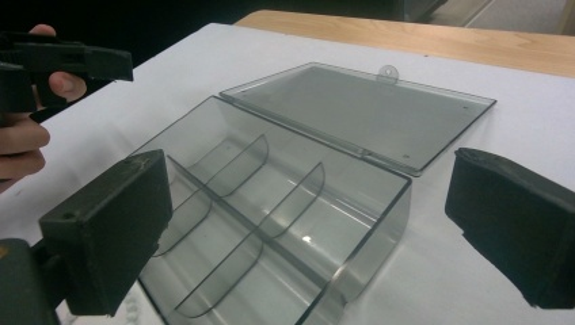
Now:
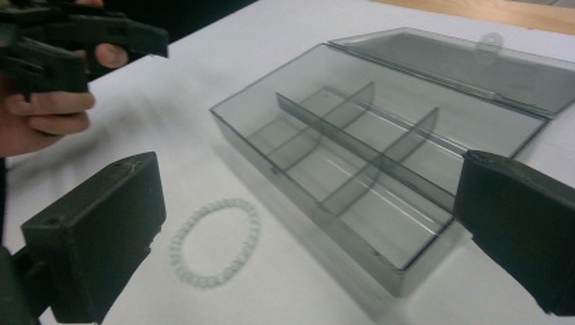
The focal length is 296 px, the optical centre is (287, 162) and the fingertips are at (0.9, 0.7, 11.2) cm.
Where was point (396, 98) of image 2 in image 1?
[291, 148]
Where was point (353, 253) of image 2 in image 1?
out of view
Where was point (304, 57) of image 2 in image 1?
[194, 112]
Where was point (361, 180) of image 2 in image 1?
[249, 250]
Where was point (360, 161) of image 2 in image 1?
[245, 230]
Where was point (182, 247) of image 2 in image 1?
out of view
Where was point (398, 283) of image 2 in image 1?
out of view
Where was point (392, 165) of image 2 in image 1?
[276, 233]
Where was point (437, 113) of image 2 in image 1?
[322, 167]
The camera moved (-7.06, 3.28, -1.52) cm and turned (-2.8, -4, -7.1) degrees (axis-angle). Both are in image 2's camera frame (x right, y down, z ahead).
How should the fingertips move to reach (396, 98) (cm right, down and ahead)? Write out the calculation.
In image 1: (291, 148)
Lens distortion: small
Without the rotation = (291, 148) rotated by (2.8, 4, 7.1) degrees = (314, 135)
Disparity in x = 314 - 396 = -82 px
Pixels from centre = 314 - 287 = 27 px
Depth = (focal length · move right - pixels from centre · move ahead) / disparity = (296 · (-7.06) - 27 · (-1.52)) / (-82) = (-2089.76 - (-41.04)) / (-82) = -2048.72 / (-82) = 25.0 cm
Right of the camera = (x - centre x) · depth / focal length = (396 - 287) · 25.0 / 296 = 9.2 cm
Down from the camera = (y - centre y) · depth / focal length = (98 - 162) · 25.0 / 296 = -5.4 cm
Offset = (right, down, depth) - fingertips = (9.2, -5.4, 25.0) - (0.9, 0.7, 11.2) = (8.3, -6.1, 13.8) cm
Would the fingertips close on that exact spot? no
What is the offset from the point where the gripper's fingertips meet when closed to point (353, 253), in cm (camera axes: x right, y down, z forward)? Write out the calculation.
In image 1: out of view, so can't triangulate
Depth ≈ 15.5 cm
Right of the camera = (x - centre x) · depth / focal length = (353 - 287) · 15.5 / 296 = 3.5 cm
Down from the camera = (y - centre y) · depth / focal length = (253 - 162) · 15.5 / 296 = 4.8 cm
Offset = (right, down, depth) - fingertips = (3.5, 4.8, 15.5) - (0.9, 0.7, 11.2) = (2.6, 4.1, 4.3) cm
Would the fingertips close on that exact spot? no
